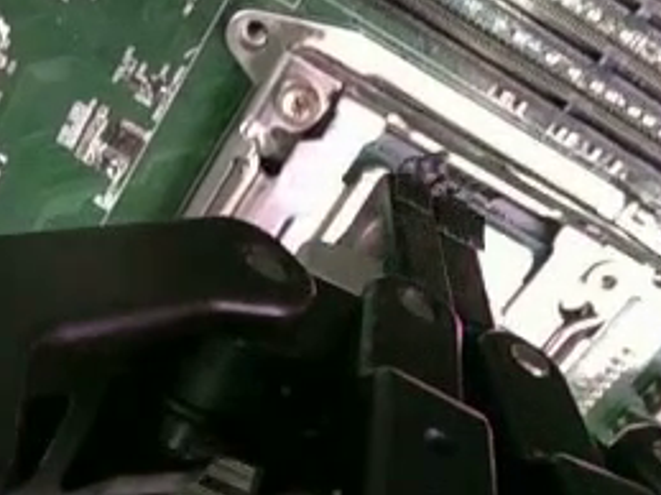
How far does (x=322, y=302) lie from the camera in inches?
4.79

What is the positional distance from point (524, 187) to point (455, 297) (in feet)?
0.190

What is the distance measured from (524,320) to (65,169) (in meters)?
0.093

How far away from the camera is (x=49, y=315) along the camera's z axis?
89mm

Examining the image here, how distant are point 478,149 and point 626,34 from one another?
0.107 ft

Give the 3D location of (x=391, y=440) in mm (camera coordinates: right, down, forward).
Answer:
(6, 17, 90)

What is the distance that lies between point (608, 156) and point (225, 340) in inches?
4.20

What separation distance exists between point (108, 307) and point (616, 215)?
126 mm

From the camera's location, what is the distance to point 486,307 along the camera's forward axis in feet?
0.454

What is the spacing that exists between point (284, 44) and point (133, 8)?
27 millimetres

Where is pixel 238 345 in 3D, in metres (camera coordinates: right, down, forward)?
(-0.010, 0.011, 0.108)

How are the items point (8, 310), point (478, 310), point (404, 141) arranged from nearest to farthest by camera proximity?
point (8, 310) → point (478, 310) → point (404, 141)

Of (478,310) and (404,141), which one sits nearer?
(478,310)

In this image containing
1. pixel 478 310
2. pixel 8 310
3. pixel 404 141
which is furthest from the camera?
pixel 404 141

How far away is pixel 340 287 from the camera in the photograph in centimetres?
12.8

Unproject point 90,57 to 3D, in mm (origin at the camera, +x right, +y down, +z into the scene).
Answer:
(-43, -34, 181)

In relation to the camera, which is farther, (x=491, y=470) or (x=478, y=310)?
(x=478, y=310)

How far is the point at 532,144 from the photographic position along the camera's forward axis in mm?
188

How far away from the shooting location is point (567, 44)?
0.177 metres

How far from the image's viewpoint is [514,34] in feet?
0.581

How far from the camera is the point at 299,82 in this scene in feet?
0.582

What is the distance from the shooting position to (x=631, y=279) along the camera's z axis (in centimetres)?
19.9

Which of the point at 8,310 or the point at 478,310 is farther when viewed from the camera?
the point at 478,310
